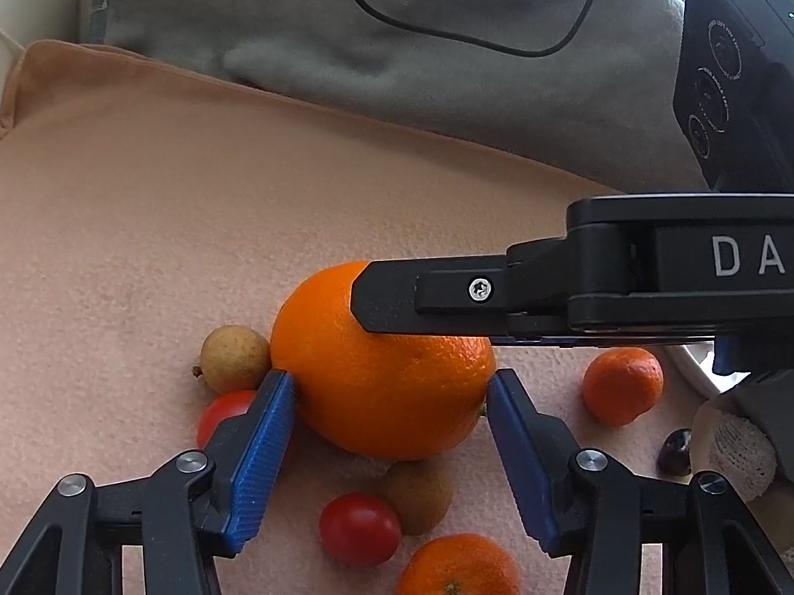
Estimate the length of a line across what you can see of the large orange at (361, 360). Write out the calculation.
Physical size ≈ 7.1 cm
Opposite edges: (280, 310), (471, 429)
Size in the image = √((471 − 280)² + (429 − 310)²) = 225 px
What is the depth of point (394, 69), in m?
0.26
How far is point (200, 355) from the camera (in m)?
0.14
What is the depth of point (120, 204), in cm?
18.3
